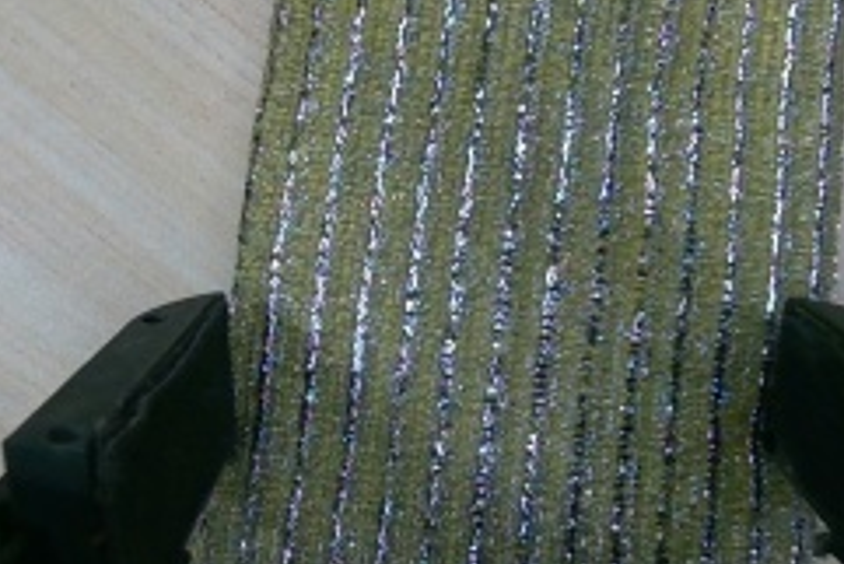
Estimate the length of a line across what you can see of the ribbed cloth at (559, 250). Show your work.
True span ≈ 8.4 cm
Opposite edges: (243, 226), (830, 272)
Span in pixels = √((830 − 243)² + (272 − 226)²) = 589 px
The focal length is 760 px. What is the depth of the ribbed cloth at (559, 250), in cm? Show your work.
Distance from the camera = focal length × true span / span in pixels = 760 × 8.4 / 589 = 10.8 cm
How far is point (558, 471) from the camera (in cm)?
9.5
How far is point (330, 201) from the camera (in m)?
0.115
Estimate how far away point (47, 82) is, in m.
0.123
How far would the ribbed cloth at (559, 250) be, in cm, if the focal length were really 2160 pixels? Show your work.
Distance from the camera = focal length × true span / span in pixels = 2160 × 8.4 / 589 = 30.8 cm
